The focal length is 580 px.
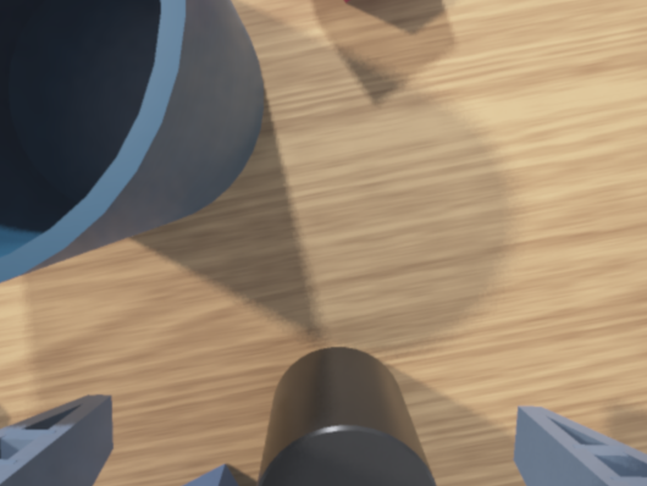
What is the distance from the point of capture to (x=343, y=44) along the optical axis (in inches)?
6.75

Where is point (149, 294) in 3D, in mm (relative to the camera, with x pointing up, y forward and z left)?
(-16, 180, 55)

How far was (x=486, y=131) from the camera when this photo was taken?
0.17 m

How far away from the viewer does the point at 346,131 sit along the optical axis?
17.5 centimetres

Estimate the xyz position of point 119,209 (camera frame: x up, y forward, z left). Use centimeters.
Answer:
(0.5, 7.8, 2.8)

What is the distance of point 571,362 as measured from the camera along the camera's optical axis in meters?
0.18

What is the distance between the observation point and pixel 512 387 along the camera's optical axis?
0.18 metres

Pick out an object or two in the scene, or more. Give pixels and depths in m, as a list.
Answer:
- cylinder (343, 451): 0.126 m
- mug (70, 100): 0.169 m

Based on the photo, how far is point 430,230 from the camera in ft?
0.59

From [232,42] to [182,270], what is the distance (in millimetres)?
89

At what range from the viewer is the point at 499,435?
0.19 metres

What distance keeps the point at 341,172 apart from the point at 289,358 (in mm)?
61

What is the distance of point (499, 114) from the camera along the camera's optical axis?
17.5cm
